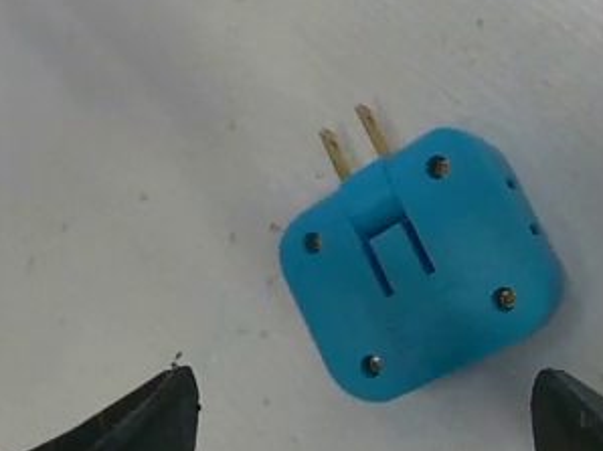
estimated width of the blue plug at (423, 269): 6.6 centimeters
range to the blue plug at (423, 269): 19.7 centimeters
